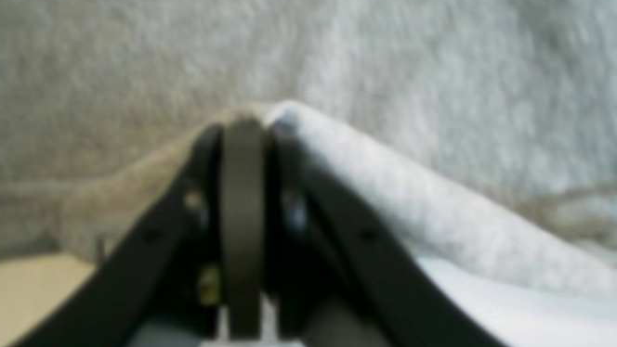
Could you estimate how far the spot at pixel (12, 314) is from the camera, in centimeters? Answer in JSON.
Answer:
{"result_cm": 23.8}
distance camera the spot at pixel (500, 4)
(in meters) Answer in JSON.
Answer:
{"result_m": 0.194}
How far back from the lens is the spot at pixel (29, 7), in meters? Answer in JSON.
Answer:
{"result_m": 0.279}
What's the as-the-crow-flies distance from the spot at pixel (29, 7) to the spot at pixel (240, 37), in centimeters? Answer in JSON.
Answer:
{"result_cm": 14.2}
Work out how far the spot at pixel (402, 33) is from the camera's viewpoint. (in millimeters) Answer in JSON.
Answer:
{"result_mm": 202}
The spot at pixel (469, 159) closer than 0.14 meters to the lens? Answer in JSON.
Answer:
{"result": false}
